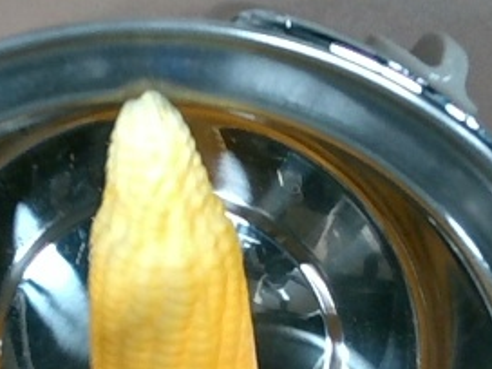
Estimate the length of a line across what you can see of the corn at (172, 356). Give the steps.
Real size: about 4.3 cm
Endpoints: (93, 364), (253, 348)
Apparent size = sqrt((253 - 93)^2 + (364 - 348)^2) = 161 px
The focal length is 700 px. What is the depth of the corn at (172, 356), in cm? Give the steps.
Depth = focal length * real size / apparent size = 700 * 4.3 / 161 = 18.7 cm
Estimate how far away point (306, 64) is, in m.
0.15
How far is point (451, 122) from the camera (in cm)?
15.6
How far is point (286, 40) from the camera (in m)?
0.15
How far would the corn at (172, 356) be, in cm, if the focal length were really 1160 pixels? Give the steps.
Depth = focal length * real size / apparent size = 1160 * 4.3 / 161 = 31.0 cm
